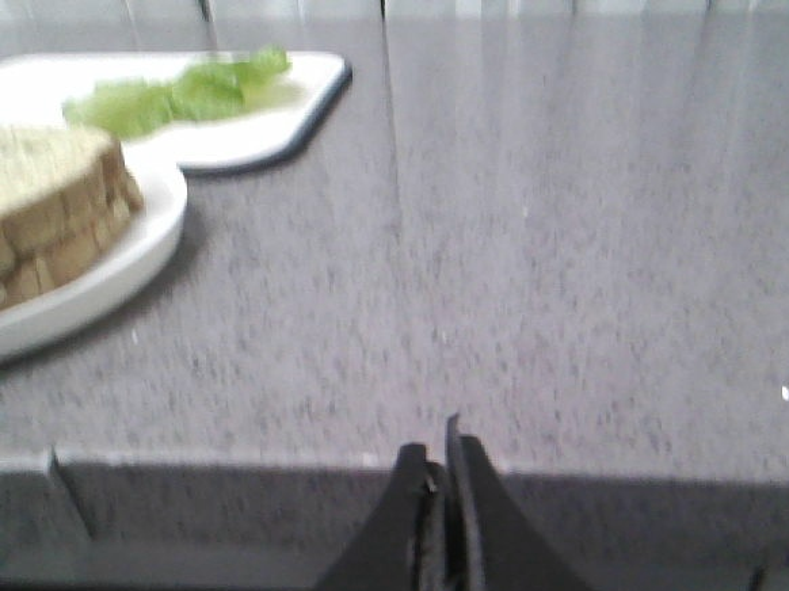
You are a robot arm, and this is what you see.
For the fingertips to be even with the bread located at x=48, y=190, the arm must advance sixteen centimetres.
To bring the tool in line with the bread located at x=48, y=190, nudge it left.
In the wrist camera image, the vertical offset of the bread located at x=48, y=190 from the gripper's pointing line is two centimetres up.
